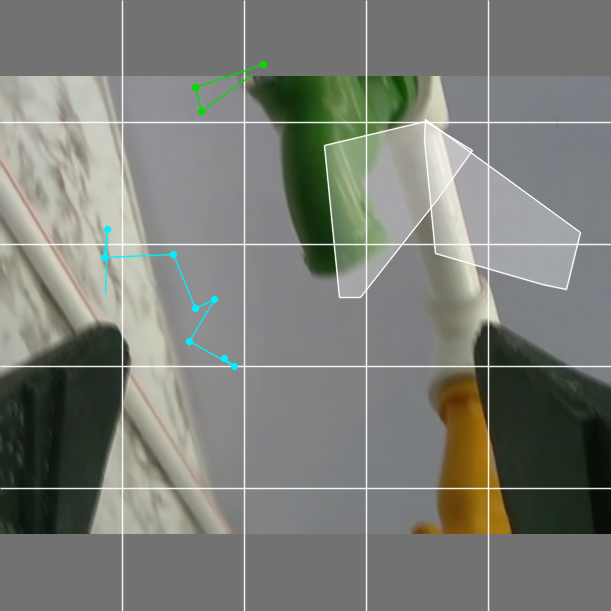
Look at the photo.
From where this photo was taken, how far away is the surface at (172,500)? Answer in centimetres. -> 71.8 centimeters.
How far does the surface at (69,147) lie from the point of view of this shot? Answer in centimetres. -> 64.8 centimeters.
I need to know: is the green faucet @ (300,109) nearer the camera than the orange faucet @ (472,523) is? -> Yes.
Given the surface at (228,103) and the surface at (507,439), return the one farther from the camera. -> The surface at (228,103).
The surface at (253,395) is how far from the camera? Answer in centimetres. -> 77.5 centimeters.
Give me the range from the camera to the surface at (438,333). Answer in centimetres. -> 29.6 centimeters.
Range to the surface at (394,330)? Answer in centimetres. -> 70.7 centimeters.
